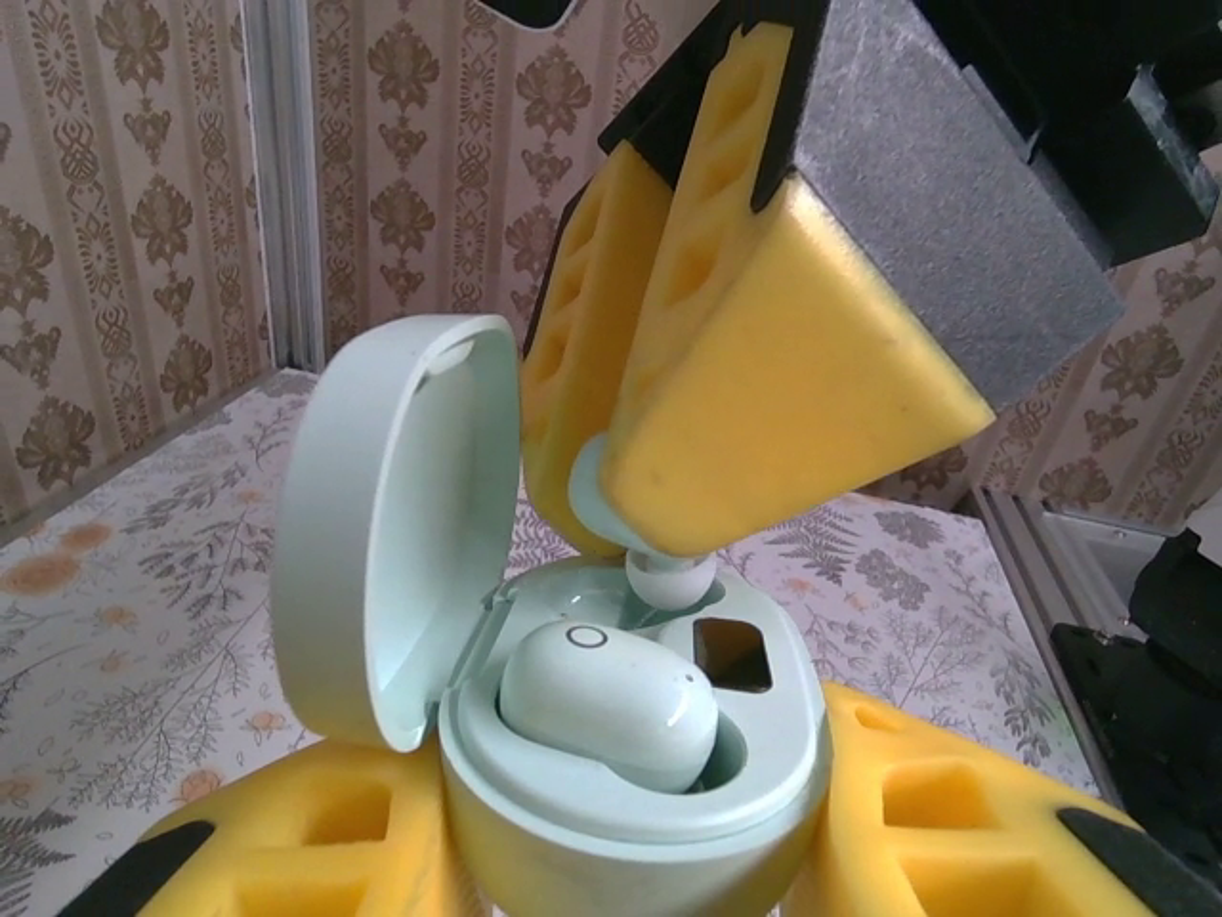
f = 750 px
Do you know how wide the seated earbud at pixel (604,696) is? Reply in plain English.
Close to 1.3 cm.
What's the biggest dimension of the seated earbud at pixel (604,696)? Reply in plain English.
2.0 cm or so.
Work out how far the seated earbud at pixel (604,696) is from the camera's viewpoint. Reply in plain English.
6.6 cm.
